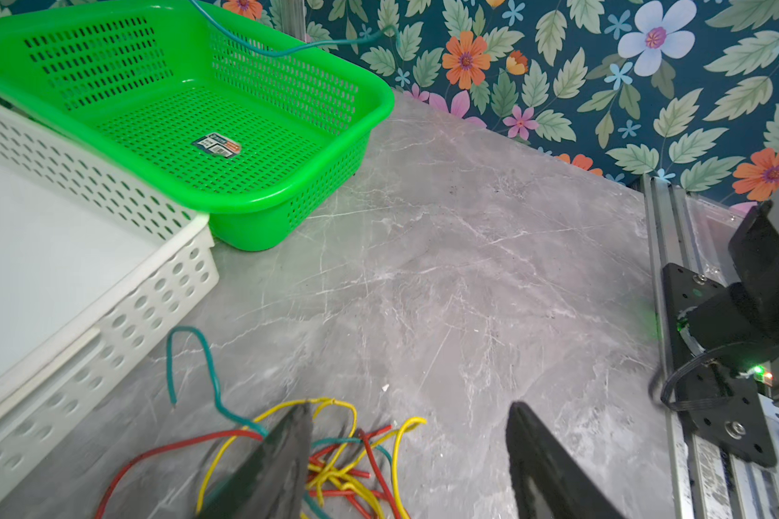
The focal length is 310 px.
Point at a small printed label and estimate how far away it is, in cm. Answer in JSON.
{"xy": [212, 143], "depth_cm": 40.1}
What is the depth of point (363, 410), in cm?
24.4
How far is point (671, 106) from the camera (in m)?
0.493
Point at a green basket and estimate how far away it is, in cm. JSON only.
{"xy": [125, 72], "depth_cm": 40.9}
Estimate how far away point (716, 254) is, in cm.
44.6
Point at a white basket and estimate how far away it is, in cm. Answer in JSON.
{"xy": [78, 358], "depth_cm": 18.3}
